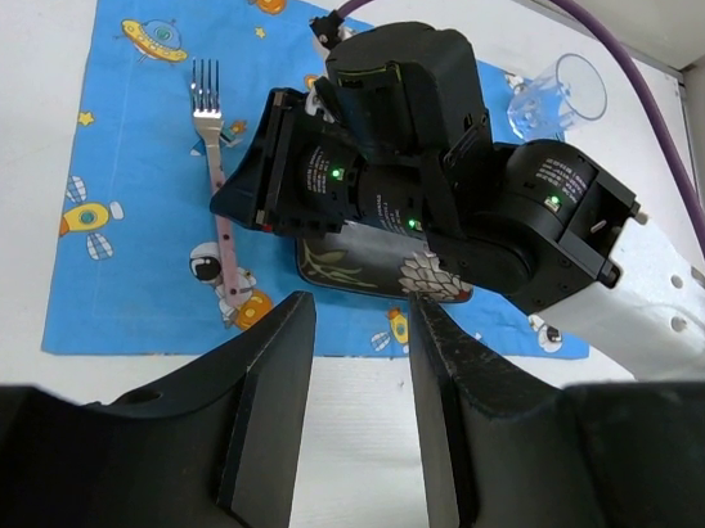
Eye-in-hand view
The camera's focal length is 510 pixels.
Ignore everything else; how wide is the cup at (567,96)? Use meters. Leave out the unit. 0.072
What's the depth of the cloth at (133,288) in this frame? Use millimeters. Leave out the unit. 382
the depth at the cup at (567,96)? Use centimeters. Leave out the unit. 57.9
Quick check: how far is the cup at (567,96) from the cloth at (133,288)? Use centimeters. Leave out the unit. 49.6
